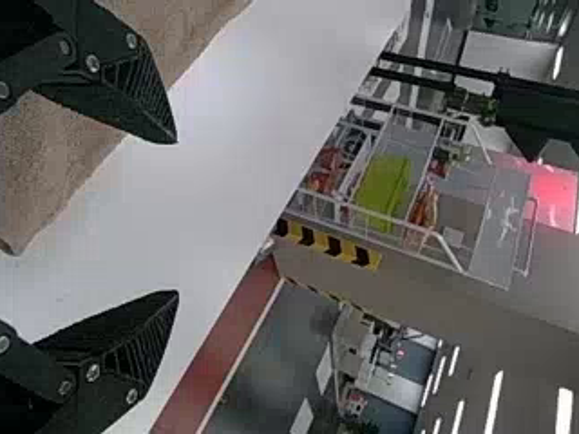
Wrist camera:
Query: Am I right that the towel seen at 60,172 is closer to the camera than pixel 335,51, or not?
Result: Yes.
